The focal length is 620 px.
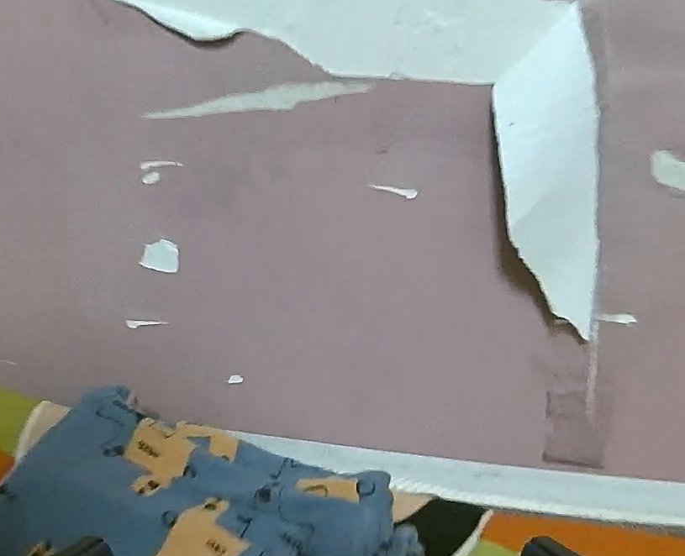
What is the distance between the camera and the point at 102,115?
386 millimetres

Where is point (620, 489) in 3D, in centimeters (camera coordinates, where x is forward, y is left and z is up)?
(39.5, -19.9, -14.1)

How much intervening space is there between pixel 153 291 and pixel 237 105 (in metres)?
0.142

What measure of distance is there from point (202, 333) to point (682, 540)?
345 mm

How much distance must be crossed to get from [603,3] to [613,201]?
11.7cm

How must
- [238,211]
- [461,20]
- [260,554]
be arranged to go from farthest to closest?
1. [238,211]
2. [461,20]
3. [260,554]

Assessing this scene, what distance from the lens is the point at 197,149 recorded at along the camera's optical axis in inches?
15.10

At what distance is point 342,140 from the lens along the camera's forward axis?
366 mm

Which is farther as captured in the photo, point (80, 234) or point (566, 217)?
point (80, 234)

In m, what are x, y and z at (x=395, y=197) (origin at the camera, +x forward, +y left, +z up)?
(0.372, -0.031, 0.048)

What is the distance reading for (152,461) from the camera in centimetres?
33.9

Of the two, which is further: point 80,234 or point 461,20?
point 80,234

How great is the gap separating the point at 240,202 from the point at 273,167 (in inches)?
1.25

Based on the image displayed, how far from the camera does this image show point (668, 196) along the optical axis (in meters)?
0.339

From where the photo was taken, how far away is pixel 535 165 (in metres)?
0.333

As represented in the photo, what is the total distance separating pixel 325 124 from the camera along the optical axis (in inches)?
14.36

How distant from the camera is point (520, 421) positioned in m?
0.406

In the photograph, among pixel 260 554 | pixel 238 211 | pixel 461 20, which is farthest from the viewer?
pixel 238 211

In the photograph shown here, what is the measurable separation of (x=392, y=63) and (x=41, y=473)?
0.302 m

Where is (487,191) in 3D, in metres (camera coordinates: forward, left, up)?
(0.361, -0.085, 0.052)

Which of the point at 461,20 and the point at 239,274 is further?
the point at 239,274

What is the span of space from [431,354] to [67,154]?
0.920ft

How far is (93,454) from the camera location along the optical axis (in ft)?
1.096
